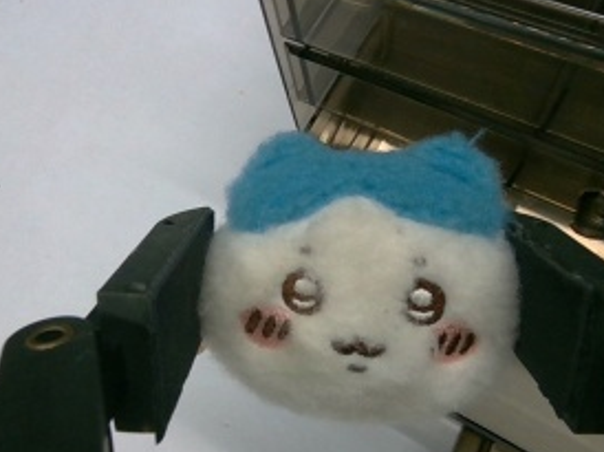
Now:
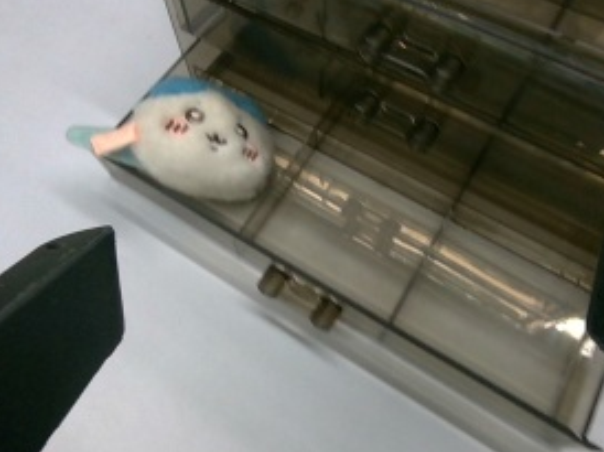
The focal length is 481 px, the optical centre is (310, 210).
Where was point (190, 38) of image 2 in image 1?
[309, 109]
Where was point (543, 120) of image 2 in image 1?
out of view
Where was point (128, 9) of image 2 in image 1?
[210, 56]
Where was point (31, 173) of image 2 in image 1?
hidden
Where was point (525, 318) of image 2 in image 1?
out of view
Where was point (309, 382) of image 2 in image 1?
out of view
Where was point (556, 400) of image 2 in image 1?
out of view
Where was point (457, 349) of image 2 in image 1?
out of view
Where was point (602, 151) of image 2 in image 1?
out of view
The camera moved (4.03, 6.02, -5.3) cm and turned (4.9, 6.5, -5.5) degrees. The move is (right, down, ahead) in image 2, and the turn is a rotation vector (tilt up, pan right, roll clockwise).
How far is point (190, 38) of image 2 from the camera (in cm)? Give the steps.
Match in image 1: (309, 109)
Lens distortion: small
Without the rotation = (309, 109) rotated by (-4.9, -6.5, 5.5) degrees = (262, 149)
Disparity in y = 149 - 38 = 111 px
Pixels from centre = 149 - 210 = -61 px
Depth = (focal length * move down - pixels from centre * move ahead) / disparity = (481 * 6.02 - (-61) * (-5.3)) / 111 = (2895.62 - 323.3) / 111 = 2572.32 / 111 = 23.2 cm
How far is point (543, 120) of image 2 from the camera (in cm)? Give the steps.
Match in image 1: out of view, so can't triangulate
Depth by eye: about 15.4 cm
